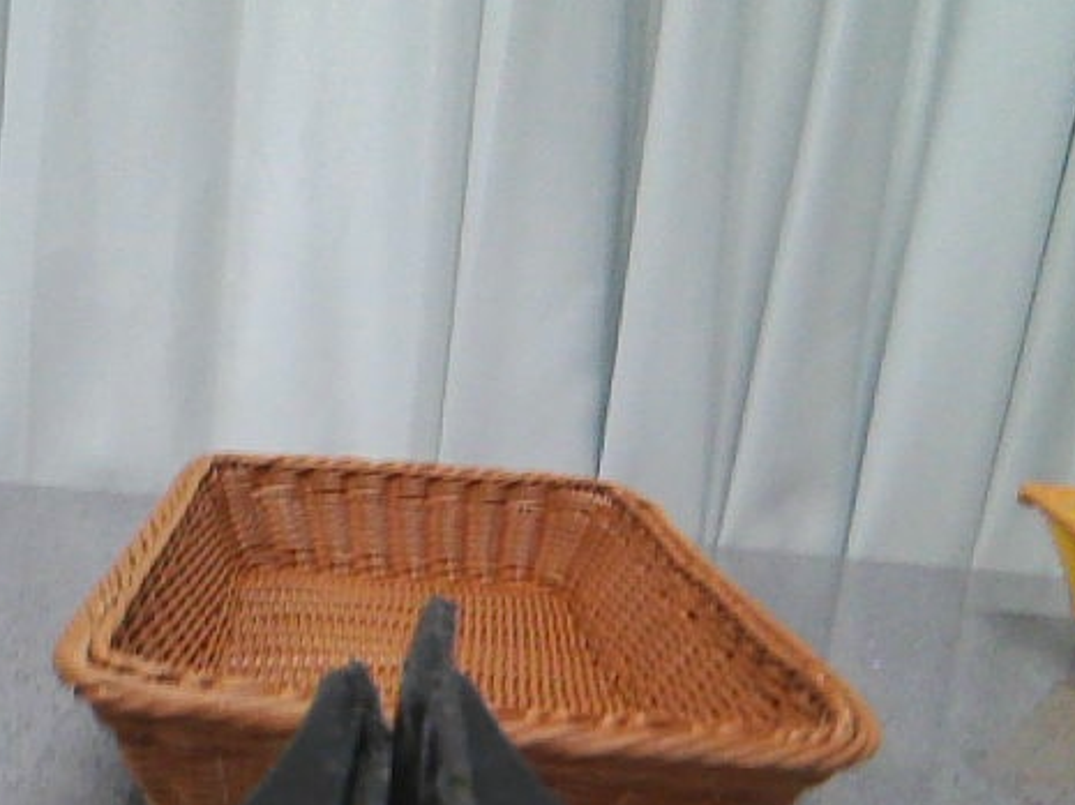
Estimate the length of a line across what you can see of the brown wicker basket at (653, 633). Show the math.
Actual size ≈ 24.1 cm
Edges: (59, 647), (844, 685)
Size in pixels = √((844 − 59)² + (685 − 647)²) = 786 px
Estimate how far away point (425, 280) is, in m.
0.77
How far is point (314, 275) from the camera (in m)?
0.77
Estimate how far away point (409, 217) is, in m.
0.76
